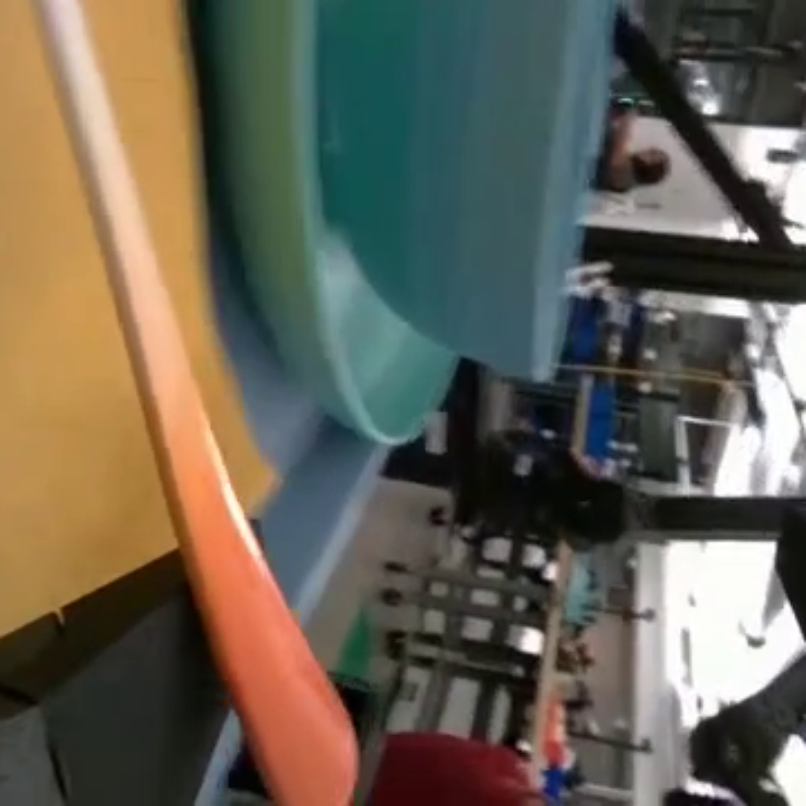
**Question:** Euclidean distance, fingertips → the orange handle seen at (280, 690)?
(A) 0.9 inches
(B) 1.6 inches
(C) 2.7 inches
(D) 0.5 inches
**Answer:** B

